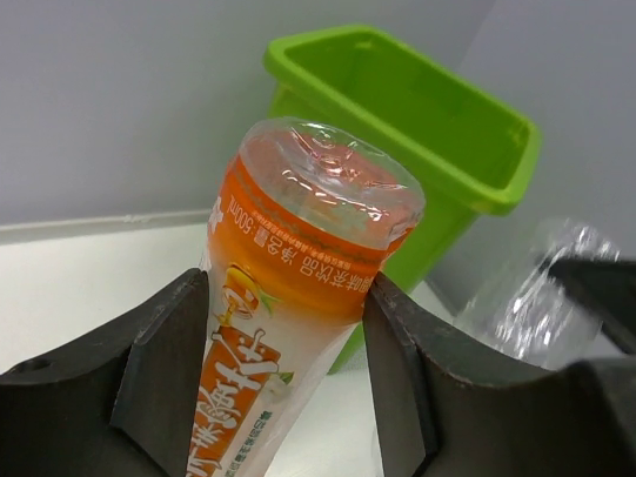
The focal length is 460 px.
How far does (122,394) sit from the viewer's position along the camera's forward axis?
0.08m

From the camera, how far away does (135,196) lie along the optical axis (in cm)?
70.6

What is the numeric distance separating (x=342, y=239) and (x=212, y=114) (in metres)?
0.60

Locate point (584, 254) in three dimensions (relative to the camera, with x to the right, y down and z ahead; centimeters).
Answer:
(14.7, 0.9, 25.5)

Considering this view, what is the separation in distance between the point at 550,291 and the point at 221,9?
501 mm

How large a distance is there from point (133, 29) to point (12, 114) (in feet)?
0.57

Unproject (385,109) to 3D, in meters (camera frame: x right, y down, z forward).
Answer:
(0.099, -0.191, 0.682)

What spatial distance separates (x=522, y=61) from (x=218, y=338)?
78.6 centimetres

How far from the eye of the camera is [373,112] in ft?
2.27

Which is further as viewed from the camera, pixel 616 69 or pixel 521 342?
pixel 616 69

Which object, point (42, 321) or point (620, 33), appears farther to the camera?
point (620, 33)

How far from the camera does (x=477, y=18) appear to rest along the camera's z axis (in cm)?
78.7

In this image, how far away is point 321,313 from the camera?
0.428 ft

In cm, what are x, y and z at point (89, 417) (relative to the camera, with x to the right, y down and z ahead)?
(-3.4, 2.7, 6.8)

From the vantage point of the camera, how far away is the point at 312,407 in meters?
0.63

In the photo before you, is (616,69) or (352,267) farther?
(616,69)

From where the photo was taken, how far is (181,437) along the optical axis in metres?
0.12

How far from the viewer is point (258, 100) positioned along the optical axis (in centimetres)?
68.7

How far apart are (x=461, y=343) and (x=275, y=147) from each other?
75mm

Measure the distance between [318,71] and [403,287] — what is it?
0.29 metres

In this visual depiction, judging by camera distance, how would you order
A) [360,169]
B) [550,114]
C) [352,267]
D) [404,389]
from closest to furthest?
1. [404,389]
2. [352,267]
3. [360,169]
4. [550,114]

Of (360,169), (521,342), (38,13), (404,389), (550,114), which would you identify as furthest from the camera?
(550,114)

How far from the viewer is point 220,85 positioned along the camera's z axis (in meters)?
0.64
